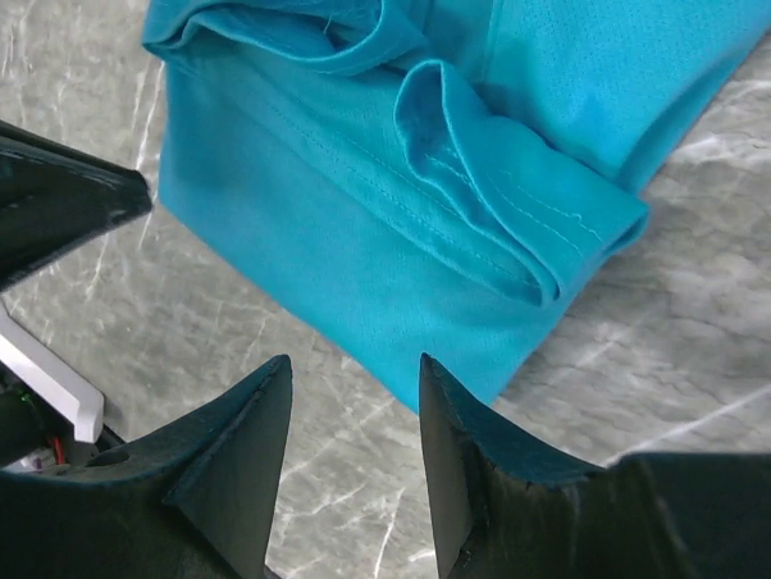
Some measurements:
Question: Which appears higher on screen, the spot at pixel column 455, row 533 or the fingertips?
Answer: the fingertips

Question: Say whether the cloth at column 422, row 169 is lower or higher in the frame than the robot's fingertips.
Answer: higher

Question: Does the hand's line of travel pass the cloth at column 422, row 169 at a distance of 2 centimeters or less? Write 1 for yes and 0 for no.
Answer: 0

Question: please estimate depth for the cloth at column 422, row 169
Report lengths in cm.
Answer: 15.5

